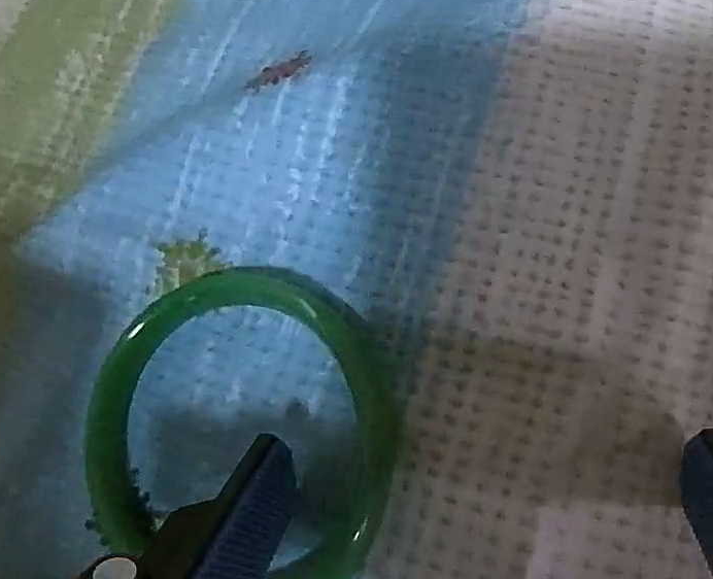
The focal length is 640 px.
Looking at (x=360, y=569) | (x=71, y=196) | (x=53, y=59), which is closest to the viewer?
(x=360, y=569)

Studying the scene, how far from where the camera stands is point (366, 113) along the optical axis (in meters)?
0.14

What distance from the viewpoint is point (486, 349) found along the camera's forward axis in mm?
121

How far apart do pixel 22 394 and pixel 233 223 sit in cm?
7.4

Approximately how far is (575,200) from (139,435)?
0.359 ft

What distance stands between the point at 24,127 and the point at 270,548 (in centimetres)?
15.7

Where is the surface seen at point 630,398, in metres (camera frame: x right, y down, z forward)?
(0.051, 0.021, 0.109)

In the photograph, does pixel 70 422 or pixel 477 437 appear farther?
pixel 70 422

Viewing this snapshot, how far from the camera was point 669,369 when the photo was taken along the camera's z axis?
109 millimetres

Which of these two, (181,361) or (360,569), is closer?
(360,569)

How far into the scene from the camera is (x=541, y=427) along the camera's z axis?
0.11 metres

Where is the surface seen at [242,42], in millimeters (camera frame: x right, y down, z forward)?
(-35, -69, 171)

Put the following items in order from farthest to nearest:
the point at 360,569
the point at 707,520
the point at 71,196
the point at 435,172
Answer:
the point at 71,196, the point at 435,172, the point at 360,569, the point at 707,520

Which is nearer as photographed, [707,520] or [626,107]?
[707,520]

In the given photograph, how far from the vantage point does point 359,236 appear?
13.6 cm

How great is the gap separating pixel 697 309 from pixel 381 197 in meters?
0.07

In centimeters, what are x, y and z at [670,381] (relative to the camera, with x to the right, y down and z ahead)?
(5.8, 1.8, 10.8)

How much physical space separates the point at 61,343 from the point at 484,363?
0.11m

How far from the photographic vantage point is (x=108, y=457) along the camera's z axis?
137mm

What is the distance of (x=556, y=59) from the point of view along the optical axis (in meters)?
0.14

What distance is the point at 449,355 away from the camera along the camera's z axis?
12.2 cm

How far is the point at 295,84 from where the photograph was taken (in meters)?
0.15
